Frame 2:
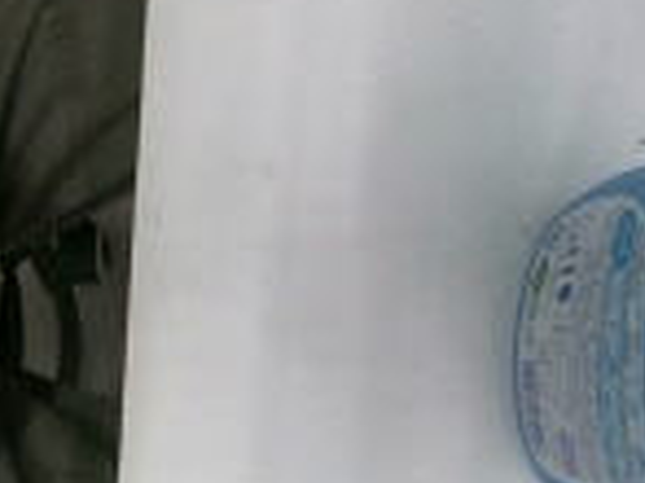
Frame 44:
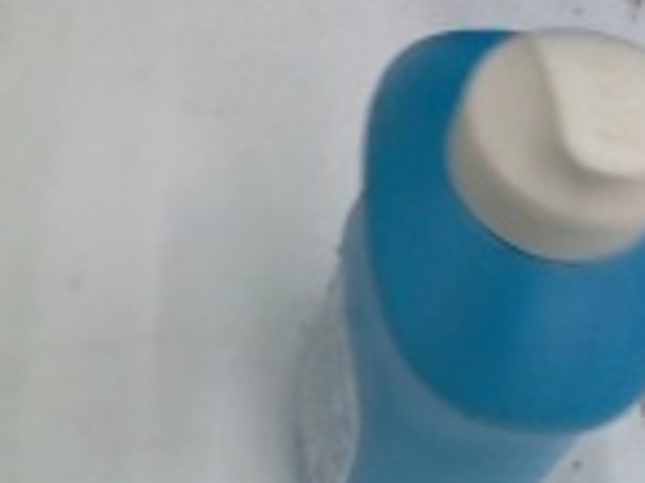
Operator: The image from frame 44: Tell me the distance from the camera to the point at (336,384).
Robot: 21.7 centimeters
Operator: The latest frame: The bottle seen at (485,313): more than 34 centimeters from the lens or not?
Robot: no
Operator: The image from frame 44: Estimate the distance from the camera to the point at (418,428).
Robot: 17.8 centimeters
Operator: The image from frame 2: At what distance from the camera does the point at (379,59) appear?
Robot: 30.2 centimeters
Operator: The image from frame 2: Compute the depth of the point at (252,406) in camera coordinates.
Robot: 28.6 centimeters
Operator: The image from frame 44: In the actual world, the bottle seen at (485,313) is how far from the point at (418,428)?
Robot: 3.5 centimeters
